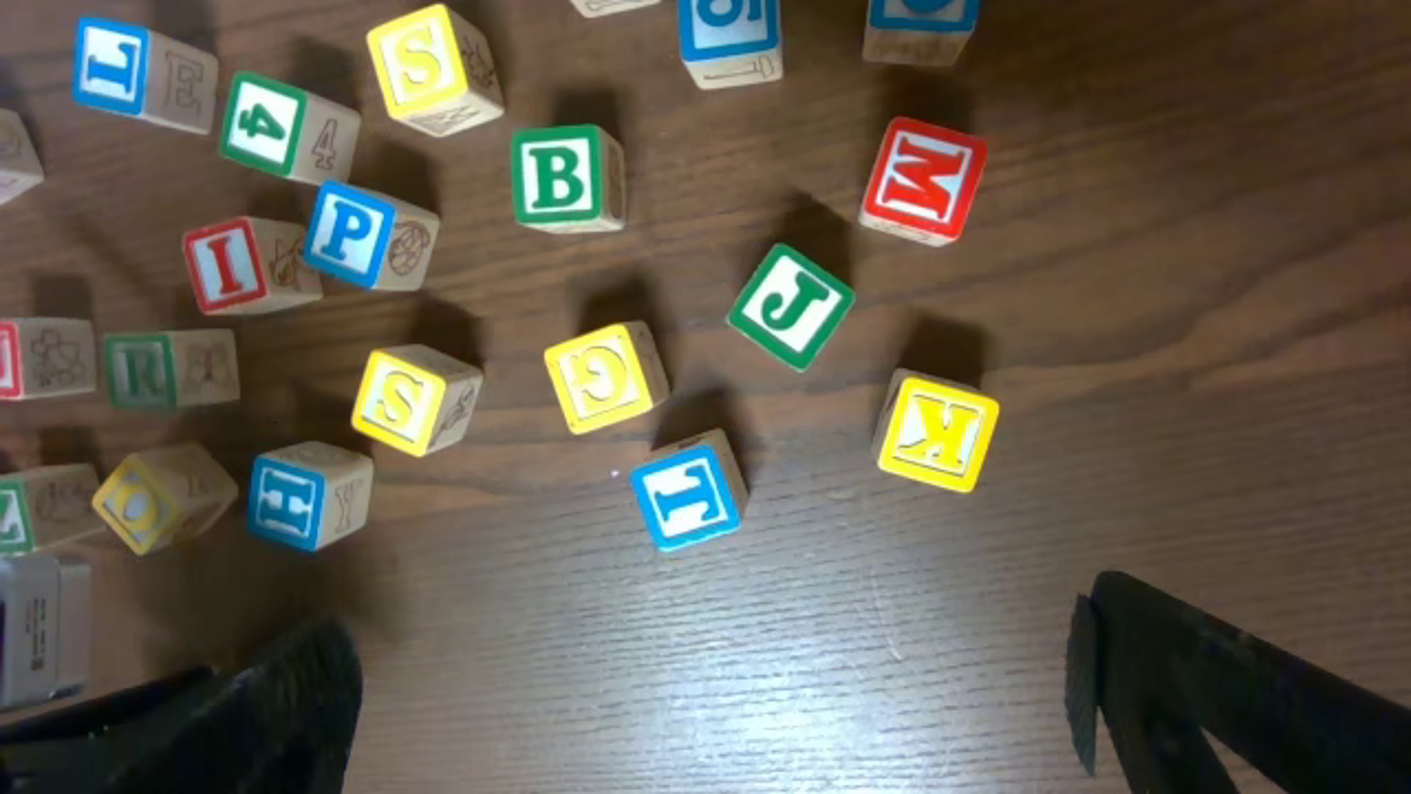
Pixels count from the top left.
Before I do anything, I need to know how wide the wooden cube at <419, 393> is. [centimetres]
Roughly 4.0 centimetres.
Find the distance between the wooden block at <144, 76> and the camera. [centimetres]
25.0 centimetres or so.
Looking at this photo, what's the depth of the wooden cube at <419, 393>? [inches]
Maybe 9.7 inches.
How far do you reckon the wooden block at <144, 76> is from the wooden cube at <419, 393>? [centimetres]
They're about 15.0 centimetres apart.
